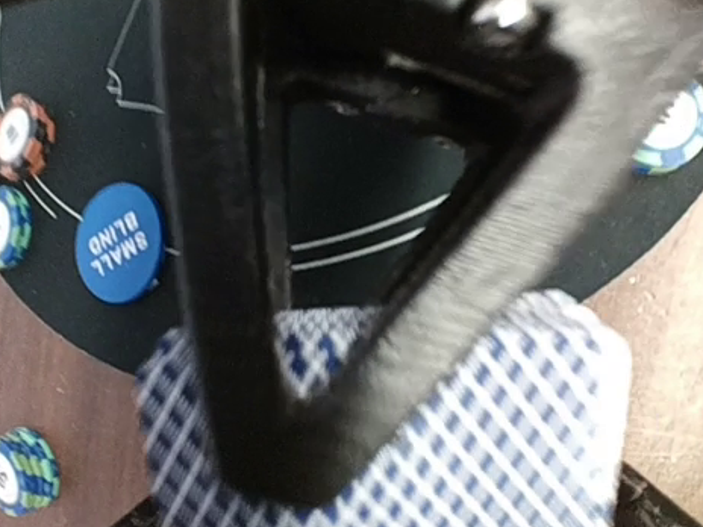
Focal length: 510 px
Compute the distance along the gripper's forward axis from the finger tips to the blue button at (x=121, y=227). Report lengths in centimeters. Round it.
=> 10 centimeters
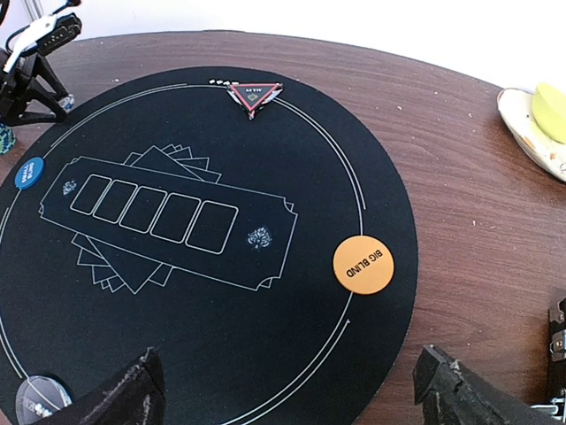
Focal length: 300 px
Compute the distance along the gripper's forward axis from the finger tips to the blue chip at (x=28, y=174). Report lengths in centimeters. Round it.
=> 20 centimeters
